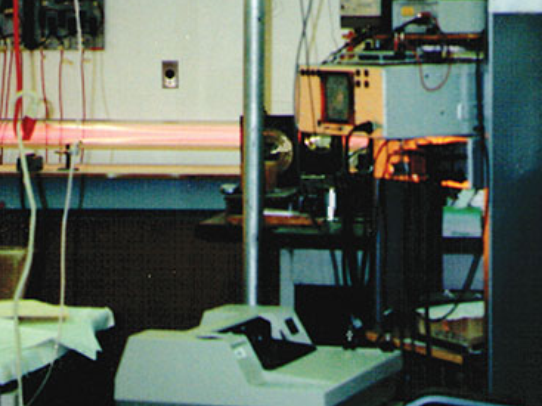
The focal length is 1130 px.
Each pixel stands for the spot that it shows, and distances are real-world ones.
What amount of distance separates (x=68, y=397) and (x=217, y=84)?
3.08m

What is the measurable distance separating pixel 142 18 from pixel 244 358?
11.7 feet

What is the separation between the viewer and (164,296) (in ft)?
17.3

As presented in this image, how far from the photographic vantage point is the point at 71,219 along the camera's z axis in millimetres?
5392

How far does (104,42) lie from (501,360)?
3.53 meters

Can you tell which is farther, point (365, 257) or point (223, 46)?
point (223, 46)

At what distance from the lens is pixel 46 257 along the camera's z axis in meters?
5.24

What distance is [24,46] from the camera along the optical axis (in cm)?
578

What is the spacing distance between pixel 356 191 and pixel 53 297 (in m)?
1.79

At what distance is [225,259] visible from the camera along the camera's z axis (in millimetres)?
5204

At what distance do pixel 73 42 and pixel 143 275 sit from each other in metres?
1.32

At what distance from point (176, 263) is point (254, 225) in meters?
1.97

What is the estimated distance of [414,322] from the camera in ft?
11.6

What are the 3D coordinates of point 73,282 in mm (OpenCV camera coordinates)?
(-918, 368, 5333)

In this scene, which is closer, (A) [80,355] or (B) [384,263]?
(A) [80,355]

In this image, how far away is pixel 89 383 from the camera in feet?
9.46

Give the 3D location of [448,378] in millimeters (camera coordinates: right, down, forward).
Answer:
(555, 549, 3541)

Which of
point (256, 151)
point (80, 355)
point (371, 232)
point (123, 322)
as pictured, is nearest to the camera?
point (80, 355)

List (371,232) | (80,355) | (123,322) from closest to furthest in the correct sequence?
(80,355)
(371,232)
(123,322)

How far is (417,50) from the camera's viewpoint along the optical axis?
320cm

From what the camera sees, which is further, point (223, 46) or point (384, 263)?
point (223, 46)

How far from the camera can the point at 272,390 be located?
2372mm

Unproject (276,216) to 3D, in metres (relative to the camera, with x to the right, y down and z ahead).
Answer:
(0.02, 0.05, 4.39)
